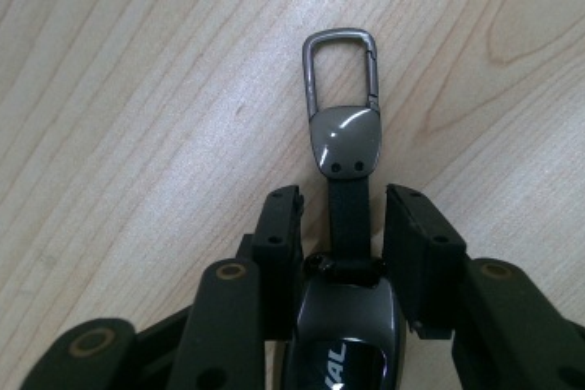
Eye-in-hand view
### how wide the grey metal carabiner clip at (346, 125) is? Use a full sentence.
Side to side, the width of the grey metal carabiner clip at (346, 125) is about 0.021 metres.

